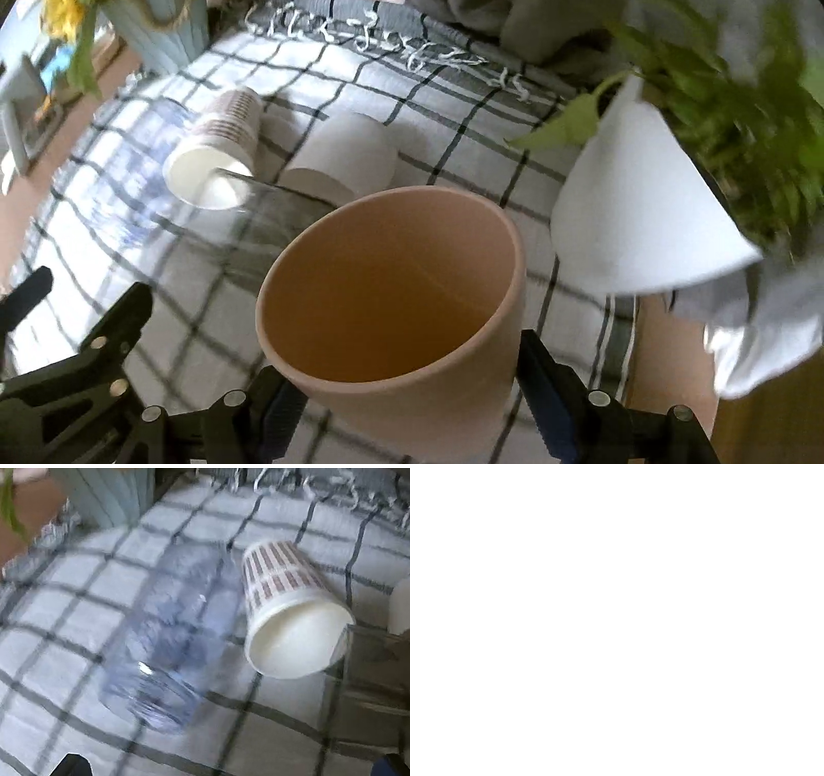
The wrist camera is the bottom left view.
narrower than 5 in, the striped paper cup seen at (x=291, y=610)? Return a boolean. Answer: true
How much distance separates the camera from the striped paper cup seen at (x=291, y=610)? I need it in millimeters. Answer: approx. 193 mm
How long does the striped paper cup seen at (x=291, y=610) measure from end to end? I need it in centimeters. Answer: approx. 9.5 cm
